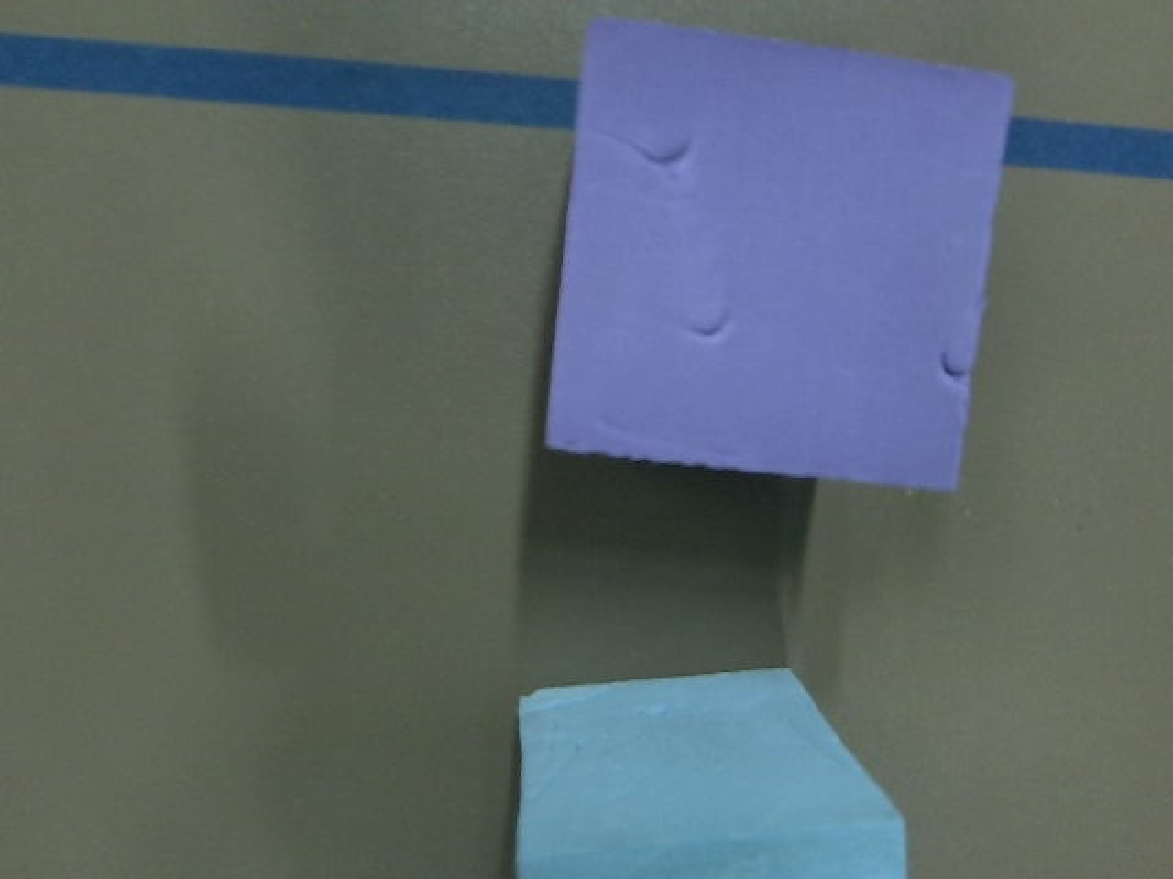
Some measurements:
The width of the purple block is 0.06 m.
